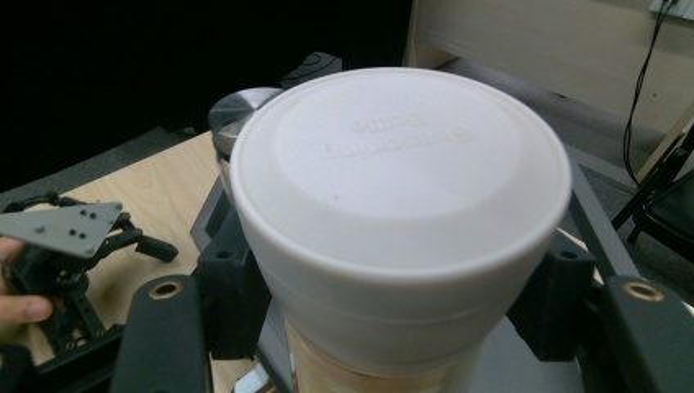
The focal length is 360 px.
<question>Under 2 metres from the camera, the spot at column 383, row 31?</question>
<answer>Yes</answer>
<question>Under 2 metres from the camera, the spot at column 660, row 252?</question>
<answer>Yes</answer>
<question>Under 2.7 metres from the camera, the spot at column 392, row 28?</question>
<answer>Yes</answer>
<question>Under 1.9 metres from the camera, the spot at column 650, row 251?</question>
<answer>Yes</answer>
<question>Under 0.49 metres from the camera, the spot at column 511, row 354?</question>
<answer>Yes</answer>
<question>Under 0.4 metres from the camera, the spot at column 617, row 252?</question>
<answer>Yes</answer>
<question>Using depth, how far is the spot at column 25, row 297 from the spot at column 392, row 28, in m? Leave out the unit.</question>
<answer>1.35</answer>
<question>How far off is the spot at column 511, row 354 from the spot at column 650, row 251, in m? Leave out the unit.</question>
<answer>1.42</answer>
